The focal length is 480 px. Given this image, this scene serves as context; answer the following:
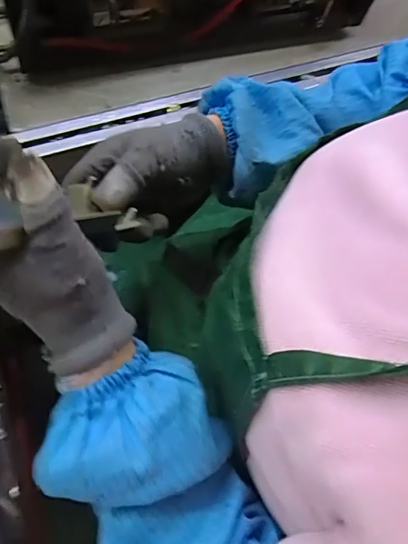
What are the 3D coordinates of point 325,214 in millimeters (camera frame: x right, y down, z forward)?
(63, -34, 265)

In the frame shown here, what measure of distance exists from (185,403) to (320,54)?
20.06 inches

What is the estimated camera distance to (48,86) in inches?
20.33

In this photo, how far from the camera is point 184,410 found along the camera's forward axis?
0.928ft

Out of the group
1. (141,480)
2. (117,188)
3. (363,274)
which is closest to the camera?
(363,274)

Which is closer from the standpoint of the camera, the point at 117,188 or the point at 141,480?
the point at 141,480

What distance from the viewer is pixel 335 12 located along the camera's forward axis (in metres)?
0.573

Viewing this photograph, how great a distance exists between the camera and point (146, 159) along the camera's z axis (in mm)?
336

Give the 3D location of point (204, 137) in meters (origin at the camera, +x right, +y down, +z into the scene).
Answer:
(-0.001, -0.109, 0.368)

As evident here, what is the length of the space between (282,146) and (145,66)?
26.6cm

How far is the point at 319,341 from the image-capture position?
222 mm

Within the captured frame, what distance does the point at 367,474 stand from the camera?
180mm

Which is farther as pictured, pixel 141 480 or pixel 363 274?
pixel 141 480

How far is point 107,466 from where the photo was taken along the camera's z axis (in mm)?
263

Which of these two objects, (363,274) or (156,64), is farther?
(156,64)

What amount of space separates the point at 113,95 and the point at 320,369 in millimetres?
439

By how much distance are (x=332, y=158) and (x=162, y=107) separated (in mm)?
296

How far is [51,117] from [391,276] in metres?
0.423

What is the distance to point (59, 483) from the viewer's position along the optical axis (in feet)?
0.905

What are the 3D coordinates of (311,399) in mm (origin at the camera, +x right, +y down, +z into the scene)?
(41, 47, 208)

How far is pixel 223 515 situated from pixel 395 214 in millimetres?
182

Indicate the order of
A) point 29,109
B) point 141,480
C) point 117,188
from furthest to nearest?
1. point 29,109
2. point 117,188
3. point 141,480

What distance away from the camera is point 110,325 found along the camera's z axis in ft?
0.909
